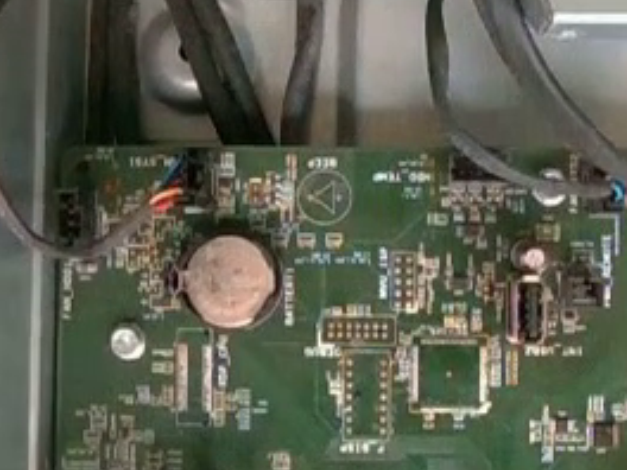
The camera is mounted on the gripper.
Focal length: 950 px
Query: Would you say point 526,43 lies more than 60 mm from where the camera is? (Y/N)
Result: Y
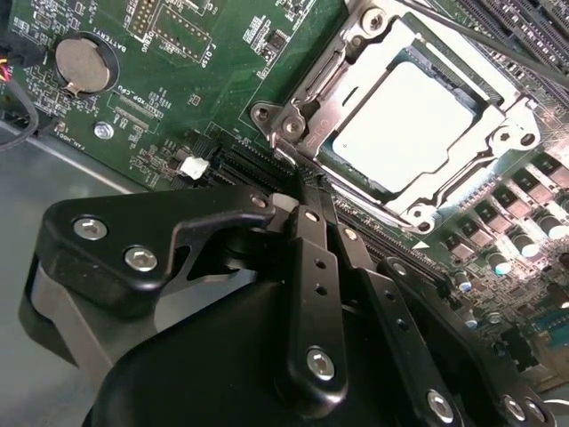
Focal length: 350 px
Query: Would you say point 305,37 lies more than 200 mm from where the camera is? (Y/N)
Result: N
